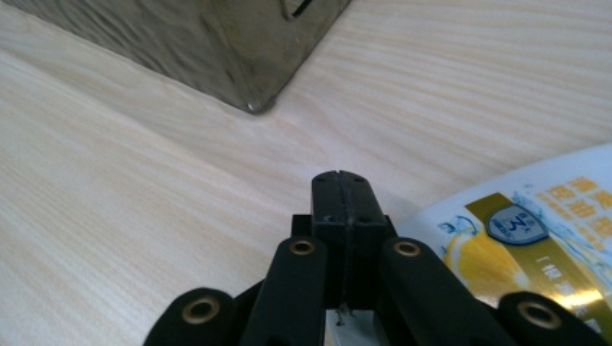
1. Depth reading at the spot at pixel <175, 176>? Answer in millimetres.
~154 mm
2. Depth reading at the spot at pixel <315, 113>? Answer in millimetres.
~159 mm
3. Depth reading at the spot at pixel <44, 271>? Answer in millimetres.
~141 mm
